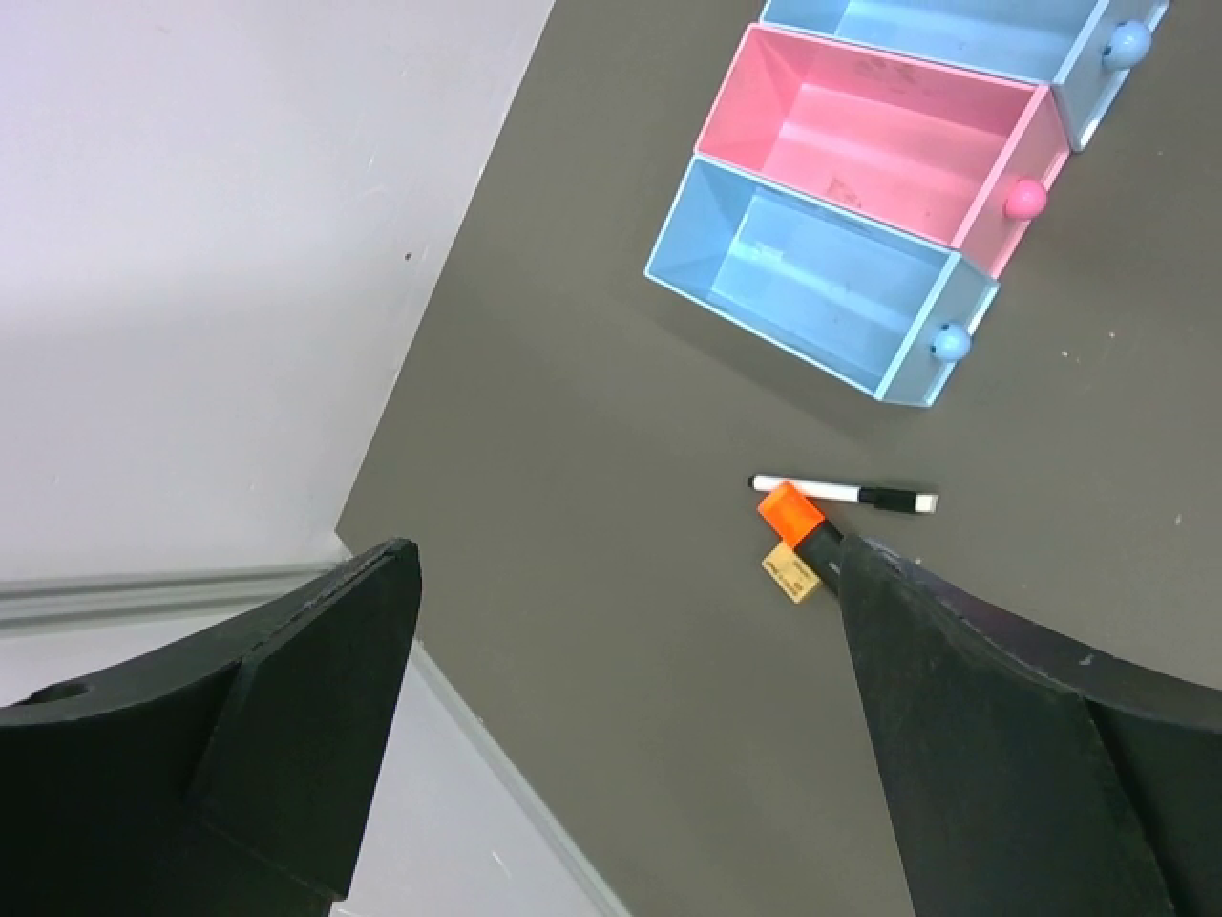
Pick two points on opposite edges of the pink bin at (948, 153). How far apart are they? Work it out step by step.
True size ≈ 18.1 cm
Edge pixels: (733, 62), (1045, 192)
Size in the image = √((1045 − 733)² + (192 − 62)²) = 338 px
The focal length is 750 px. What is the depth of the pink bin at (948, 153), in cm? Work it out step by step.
Depth = focal length × true size ÷ size in the image = 750 × 18.1 ÷ 338 = 40.2 cm
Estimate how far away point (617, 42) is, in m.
0.560
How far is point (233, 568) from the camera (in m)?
0.696
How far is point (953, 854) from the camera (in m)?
0.095
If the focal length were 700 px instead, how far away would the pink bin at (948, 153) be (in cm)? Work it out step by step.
Depth = focal length × true size ÷ size in the image = 700 × 18.1 ÷ 338 = 37.5 cm
